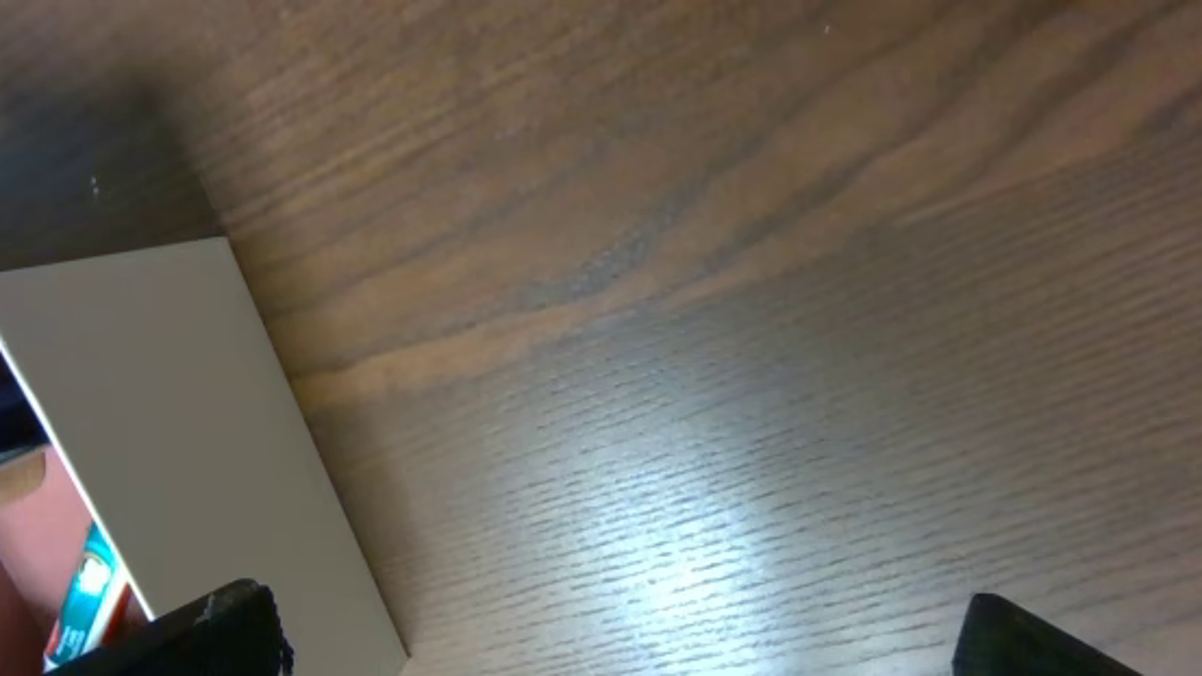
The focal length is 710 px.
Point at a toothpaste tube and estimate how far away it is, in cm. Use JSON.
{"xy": [96, 601], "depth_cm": 29.7}
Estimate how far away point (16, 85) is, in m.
0.254
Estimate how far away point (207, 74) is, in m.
0.239
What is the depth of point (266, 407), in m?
0.256
